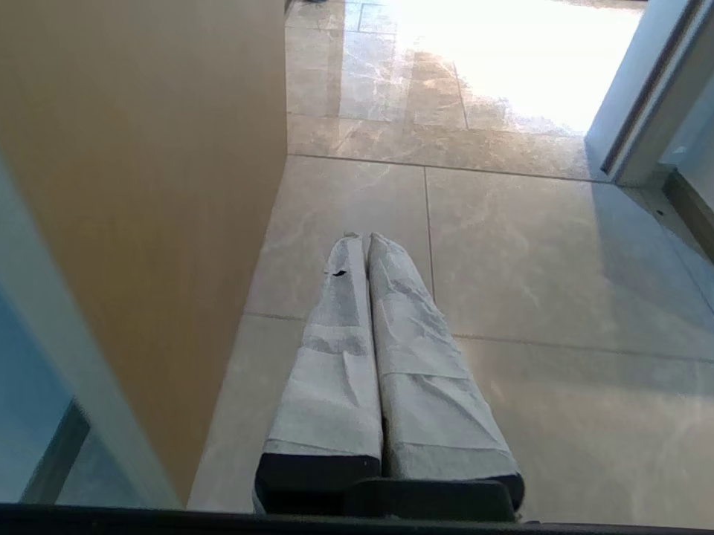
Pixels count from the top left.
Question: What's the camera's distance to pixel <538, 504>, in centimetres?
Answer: 78.4

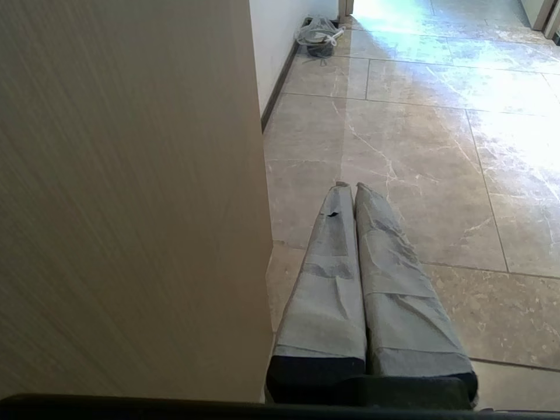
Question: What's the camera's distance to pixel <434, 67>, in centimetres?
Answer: 176.8

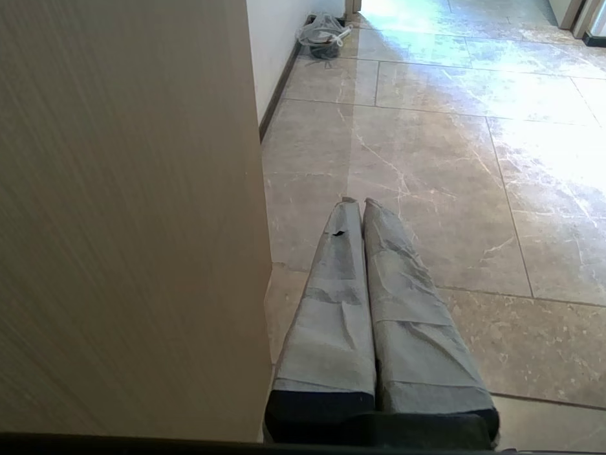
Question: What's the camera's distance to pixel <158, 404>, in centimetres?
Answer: 34.0

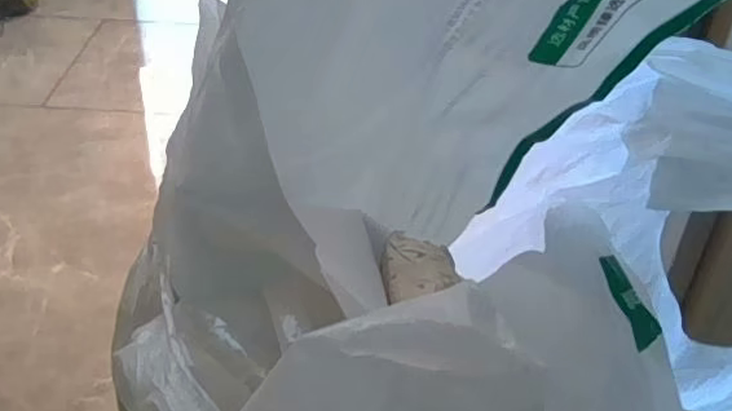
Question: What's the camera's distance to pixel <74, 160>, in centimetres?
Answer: 146.1

